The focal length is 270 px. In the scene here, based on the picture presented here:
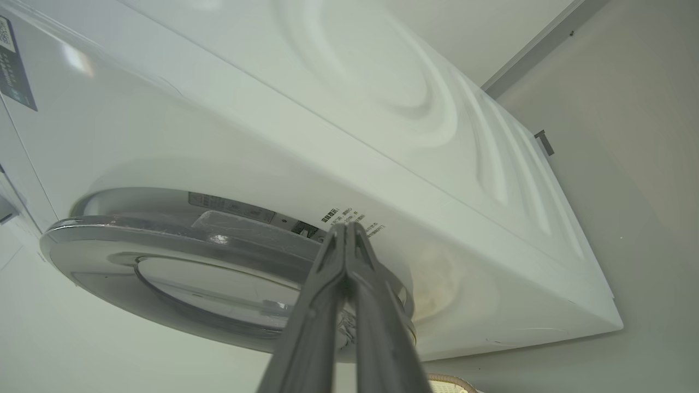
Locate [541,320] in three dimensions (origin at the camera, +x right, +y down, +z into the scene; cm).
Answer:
(26.0, 16.9, 35.7)

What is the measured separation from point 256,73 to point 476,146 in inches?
11.24

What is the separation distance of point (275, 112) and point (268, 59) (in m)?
0.048

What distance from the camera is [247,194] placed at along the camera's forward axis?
0.207 m

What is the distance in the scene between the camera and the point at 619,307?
0.383m

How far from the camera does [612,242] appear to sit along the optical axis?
0.426 meters

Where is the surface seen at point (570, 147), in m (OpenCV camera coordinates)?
(0.468, -0.100, 0.557)

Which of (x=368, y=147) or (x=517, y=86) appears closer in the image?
(x=368, y=147)

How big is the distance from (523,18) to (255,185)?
2.585 feet

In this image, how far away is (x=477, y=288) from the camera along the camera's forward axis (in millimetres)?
295

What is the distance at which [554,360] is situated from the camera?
0.423 meters

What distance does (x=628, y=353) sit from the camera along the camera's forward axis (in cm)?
35.2

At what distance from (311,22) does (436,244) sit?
0.235 metres

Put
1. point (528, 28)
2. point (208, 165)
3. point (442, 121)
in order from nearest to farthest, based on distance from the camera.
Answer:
1. point (208, 165)
2. point (442, 121)
3. point (528, 28)

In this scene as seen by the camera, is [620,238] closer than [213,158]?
No

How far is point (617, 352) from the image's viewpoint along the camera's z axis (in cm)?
36.2

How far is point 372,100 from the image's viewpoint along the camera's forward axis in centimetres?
25.3

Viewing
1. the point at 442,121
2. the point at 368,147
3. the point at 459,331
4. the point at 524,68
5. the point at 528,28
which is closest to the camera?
the point at 368,147

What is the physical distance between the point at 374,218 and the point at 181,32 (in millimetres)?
175

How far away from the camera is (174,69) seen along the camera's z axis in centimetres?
15.0

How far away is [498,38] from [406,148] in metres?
0.650

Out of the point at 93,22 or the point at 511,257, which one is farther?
the point at 511,257

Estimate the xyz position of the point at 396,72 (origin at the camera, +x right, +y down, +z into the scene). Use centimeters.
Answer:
(5.6, -14.2, 31.3)
